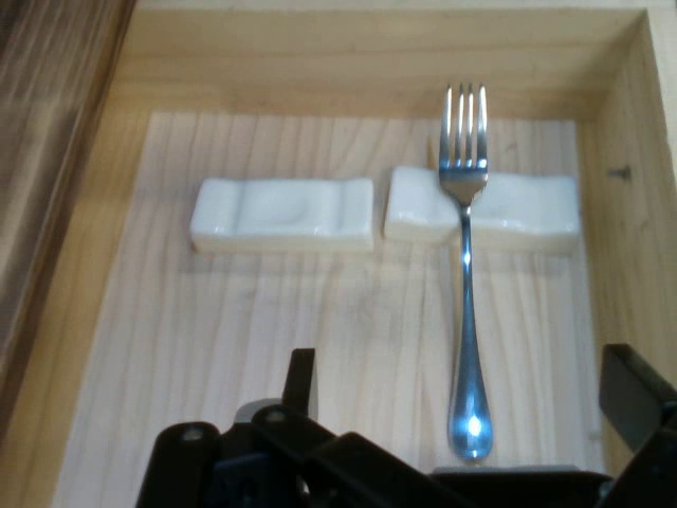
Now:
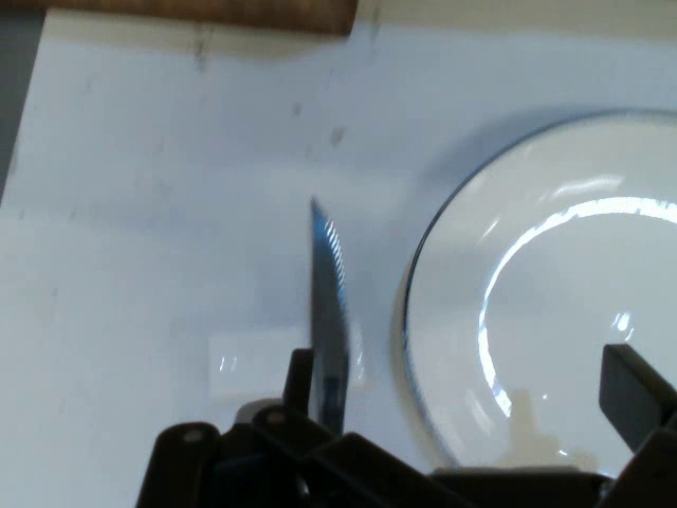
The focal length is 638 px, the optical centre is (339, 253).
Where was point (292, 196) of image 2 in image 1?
out of view
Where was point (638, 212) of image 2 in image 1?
out of view
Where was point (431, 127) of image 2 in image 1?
out of view
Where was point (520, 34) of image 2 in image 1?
out of view
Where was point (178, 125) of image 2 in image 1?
out of view
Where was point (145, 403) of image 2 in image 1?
out of view
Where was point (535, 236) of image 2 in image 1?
out of view
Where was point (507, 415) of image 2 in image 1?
out of view
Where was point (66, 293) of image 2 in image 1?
out of view
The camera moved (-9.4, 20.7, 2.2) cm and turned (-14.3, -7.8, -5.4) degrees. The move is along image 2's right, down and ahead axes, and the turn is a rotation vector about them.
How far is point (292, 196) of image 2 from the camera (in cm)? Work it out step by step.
Same point in image 1: out of view, so can't triangulate
Depth by eye ≈ 32.7 cm
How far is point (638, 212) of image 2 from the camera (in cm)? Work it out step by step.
Same point in image 1: out of view, so can't triangulate
Depth by eye ≈ 29.1 cm
